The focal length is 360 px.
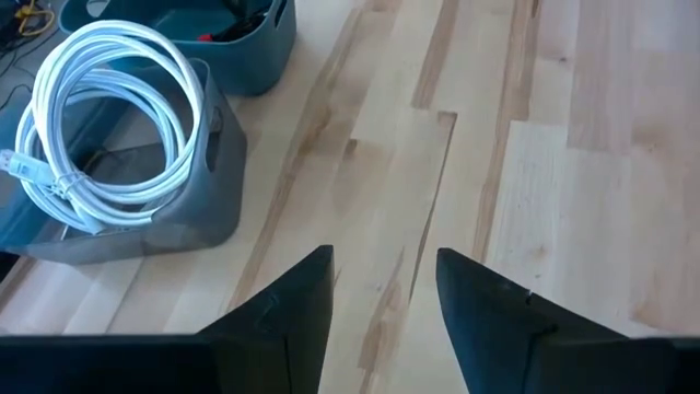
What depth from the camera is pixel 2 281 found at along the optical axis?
0.321m

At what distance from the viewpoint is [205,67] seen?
0.902ft

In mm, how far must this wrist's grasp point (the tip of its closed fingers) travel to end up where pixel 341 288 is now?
157

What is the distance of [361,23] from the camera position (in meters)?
0.384

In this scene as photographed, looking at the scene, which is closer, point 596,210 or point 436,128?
point 596,210

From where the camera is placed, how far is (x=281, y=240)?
286mm

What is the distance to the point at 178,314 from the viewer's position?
0.274 metres

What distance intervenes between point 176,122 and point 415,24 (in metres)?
0.253

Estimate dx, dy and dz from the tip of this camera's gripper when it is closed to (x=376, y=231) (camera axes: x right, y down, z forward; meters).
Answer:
(0.008, 0.005, 0.163)

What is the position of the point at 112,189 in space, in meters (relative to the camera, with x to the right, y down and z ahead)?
(-0.191, -0.008, 0.278)

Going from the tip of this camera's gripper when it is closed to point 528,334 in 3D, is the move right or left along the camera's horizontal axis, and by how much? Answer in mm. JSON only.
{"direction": "right", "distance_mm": 19}

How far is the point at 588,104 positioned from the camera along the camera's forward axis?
287 mm

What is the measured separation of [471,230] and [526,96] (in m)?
0.133

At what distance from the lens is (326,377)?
0.234 m

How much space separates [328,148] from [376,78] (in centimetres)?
8.9

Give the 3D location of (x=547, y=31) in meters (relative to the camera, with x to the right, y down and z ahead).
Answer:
(0.182, -0.159, 0.329)

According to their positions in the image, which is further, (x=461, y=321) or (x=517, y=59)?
(x=517, y=59)

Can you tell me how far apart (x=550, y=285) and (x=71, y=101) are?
0.388 meters

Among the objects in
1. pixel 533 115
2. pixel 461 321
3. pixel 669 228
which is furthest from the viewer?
pixel 533 115

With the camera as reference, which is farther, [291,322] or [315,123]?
[315,123]

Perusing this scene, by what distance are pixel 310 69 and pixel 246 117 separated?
0.271 ft

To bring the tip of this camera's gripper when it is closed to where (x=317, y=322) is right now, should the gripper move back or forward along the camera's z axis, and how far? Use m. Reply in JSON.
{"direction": "back", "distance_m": 0.026}

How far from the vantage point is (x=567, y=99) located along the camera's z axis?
0.961ft

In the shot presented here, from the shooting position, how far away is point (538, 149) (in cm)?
27.7

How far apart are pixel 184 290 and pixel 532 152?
297 millimetres

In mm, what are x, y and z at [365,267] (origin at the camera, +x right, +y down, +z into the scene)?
(9, 50, 262)

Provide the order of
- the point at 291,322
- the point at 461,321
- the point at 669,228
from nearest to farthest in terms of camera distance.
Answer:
1. the point at 291,322
2. the point at 461,321
3. the point at 669,228
